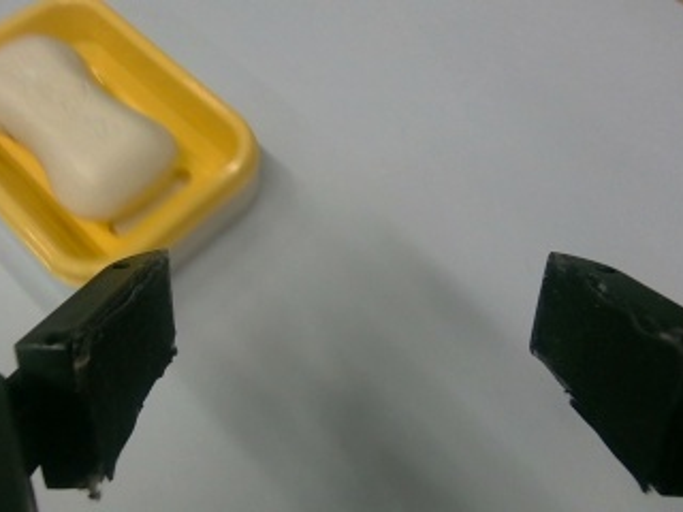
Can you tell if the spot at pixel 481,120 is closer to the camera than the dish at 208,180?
no
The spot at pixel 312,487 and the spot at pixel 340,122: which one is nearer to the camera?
the spot at pixel 312,487
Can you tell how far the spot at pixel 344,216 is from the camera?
around 22.0 centimetres
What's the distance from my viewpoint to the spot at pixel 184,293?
around 19.3 centimetres
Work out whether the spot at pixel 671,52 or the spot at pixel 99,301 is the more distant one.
the spot at pixel 671,52
